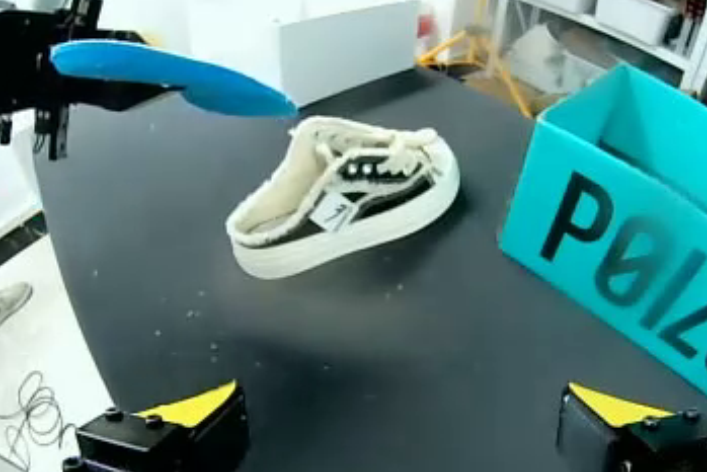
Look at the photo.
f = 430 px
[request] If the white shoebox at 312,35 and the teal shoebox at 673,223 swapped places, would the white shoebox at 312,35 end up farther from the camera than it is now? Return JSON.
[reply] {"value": "no"}
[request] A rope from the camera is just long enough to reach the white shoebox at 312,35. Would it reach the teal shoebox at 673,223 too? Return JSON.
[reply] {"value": "yes"}
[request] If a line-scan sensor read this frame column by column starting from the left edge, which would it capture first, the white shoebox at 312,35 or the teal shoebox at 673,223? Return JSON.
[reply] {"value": "the white shoebox"}
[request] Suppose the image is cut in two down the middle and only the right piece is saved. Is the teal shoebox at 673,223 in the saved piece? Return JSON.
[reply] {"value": "yes"}
